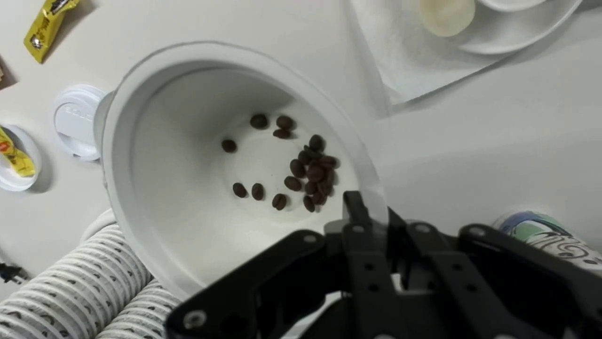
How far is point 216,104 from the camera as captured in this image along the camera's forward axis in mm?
188

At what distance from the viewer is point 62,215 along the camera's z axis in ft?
1.555

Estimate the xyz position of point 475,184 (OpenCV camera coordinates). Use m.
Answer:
(0.167, 0.013, 0.335)

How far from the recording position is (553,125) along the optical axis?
0.302m

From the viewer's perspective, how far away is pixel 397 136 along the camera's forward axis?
13.18 inches

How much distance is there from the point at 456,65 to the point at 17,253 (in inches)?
25.47

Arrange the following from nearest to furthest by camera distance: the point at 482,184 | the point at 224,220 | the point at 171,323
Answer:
the point at 171,323 → the point at 224,220 → the point at 482,184

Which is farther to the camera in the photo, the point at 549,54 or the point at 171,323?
the point at 549,54

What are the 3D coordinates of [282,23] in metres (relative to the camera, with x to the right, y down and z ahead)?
(-0.019, -0.137, 0.320)

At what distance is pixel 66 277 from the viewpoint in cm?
32.8

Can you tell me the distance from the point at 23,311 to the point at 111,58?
254 mm

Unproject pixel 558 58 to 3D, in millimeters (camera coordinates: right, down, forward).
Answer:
(209, -93, 283)

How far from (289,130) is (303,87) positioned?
0.068 metres

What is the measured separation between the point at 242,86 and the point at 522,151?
27.2cm

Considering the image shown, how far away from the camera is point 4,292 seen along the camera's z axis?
1.848ft

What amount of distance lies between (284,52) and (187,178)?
6.84 inches

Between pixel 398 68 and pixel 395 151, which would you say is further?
pixel 395 151

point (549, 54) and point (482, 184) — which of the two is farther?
point (482, 184)

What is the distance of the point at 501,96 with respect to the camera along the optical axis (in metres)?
0.302

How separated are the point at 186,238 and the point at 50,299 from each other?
18.9 cm

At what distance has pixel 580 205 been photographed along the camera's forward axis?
1.057ft

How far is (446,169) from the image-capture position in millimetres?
336

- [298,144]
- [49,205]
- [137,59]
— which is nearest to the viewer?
[298,144]
